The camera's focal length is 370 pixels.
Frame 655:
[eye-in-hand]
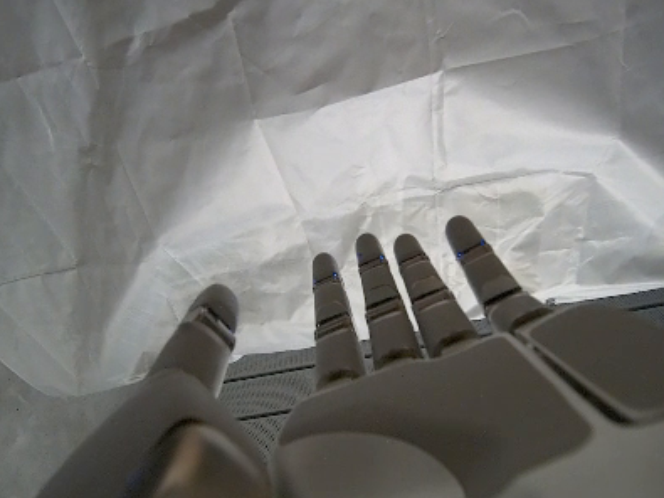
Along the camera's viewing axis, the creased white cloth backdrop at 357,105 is 497 mm out.
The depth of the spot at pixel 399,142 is 544 mm.
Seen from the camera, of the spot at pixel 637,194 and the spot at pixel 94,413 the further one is the spot at pixel 94,413.
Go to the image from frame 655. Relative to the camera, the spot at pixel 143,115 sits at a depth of 544 mm.
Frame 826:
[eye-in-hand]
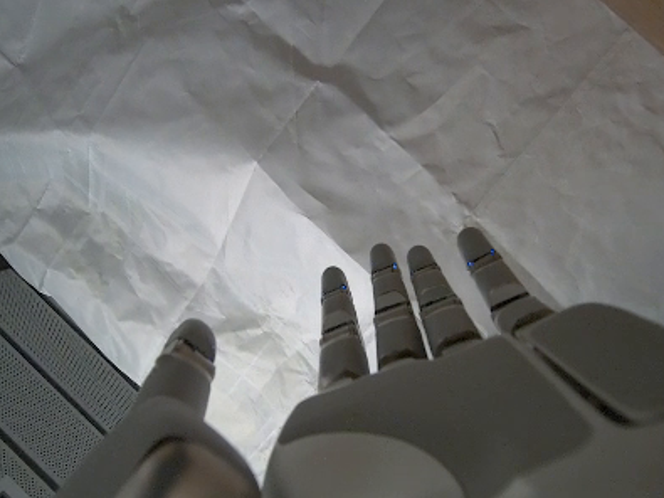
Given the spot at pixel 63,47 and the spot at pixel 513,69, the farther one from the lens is the spot at pixel 63,47.
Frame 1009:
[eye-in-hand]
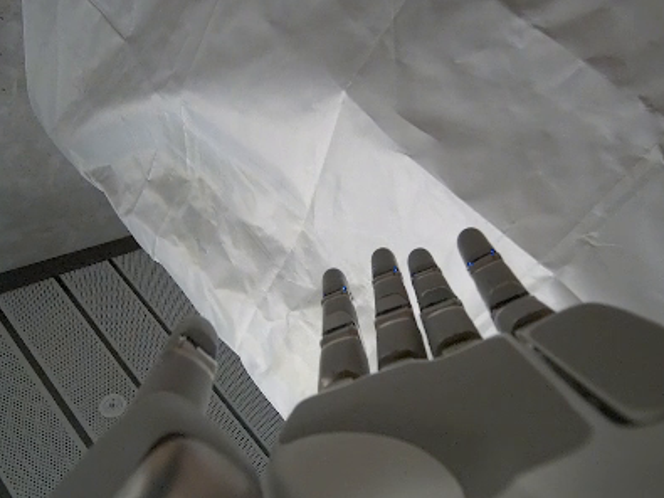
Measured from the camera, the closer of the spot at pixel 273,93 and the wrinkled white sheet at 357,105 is the wrinkled white sheet at 357,105.
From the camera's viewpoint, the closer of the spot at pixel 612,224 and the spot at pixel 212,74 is the spot at pixel 612,224.
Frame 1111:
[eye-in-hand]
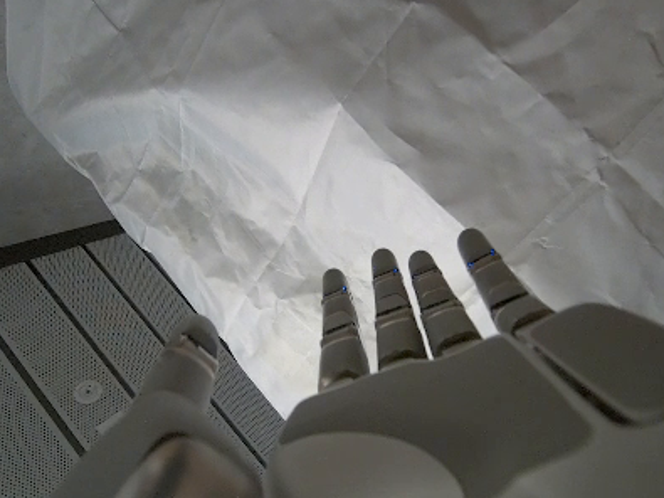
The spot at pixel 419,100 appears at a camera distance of 395 mm.
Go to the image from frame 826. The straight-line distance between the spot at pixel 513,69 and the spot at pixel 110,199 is 601 mm.
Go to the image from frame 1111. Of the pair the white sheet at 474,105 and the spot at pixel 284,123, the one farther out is the spot at pixel 284,123.
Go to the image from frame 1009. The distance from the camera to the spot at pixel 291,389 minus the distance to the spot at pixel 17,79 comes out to -392 mm.
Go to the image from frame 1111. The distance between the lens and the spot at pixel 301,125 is 468 mm.
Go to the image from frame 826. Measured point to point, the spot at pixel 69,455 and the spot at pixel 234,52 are 1220 mm apart.
